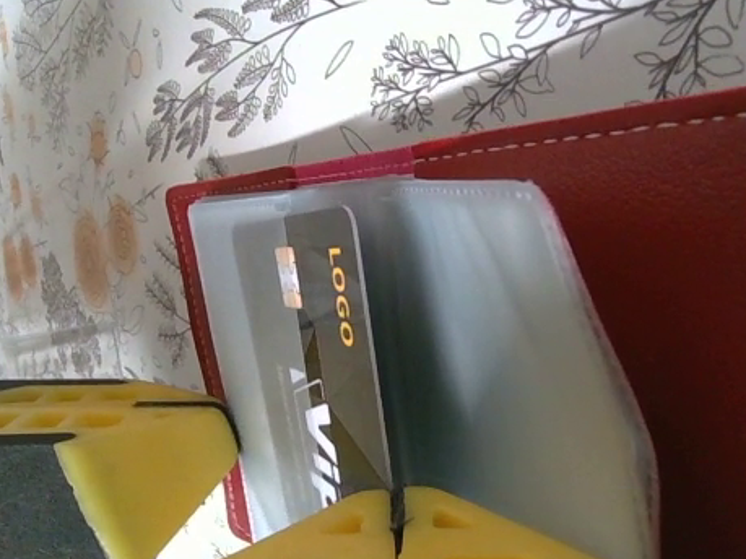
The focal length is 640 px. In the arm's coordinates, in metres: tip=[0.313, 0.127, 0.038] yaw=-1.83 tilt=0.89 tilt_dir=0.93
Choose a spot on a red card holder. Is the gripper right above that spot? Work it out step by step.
Red card holder: pixel (717, 215)
Where the gripper would land: (452, 495)
Offset right in the picture ≈ 0.036 m
Offset up in the picture ≈ 0.045 m
Picture right, in the arm's axes = (cos(yaw), sin(yaw)) = (cos(-1.83), sin(-1.83)) = (-0.256, -0.967)
Picture up, in the arm's axes = (-sin(yaw), cos(yaw)) = (0.967, -0.256)
Move = offset right × picture right + offset up × picture up = 0.036 × (-0.256, -0.967) + 0.045 × (0.967, -0.256) = (0.034, -0.046) m
New position = tip + move = (0.313, 0.127) + (0.034, -0.046) = (0.347, 0.081) m
Distance to move = √(0.034² + (-0.046)²) = 0.057 m
Lined up (within 0.02 m)? 0.057 ≥ 0.02, so no
